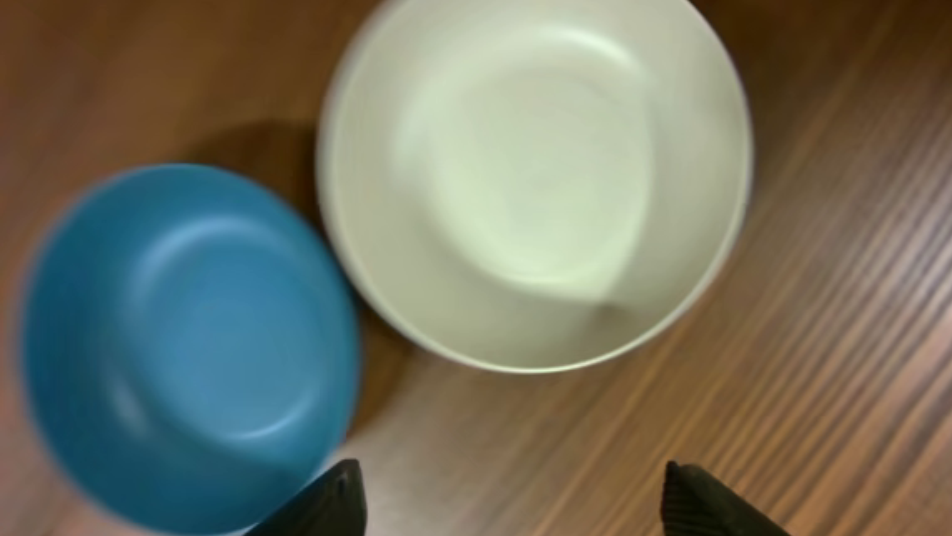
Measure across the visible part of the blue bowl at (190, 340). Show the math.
Actual size ≈ 19.1 cm
Edge pixels: (66, 470), (307, 229)
Apparent size = √((307 − 66)² + (470 − 229)²) = 341 px
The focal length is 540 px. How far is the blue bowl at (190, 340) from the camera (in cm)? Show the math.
Depth = focal length × actual size / apparent size = 540 × 19.1 / 341 = 30.2 cm
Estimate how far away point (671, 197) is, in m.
0.283
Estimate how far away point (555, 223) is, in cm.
30.0
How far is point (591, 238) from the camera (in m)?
0.297
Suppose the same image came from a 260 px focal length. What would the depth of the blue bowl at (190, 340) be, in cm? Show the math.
Depth = focal length × actual size / apparent size = 260 × 19.1 / 341 = 14.6 cm
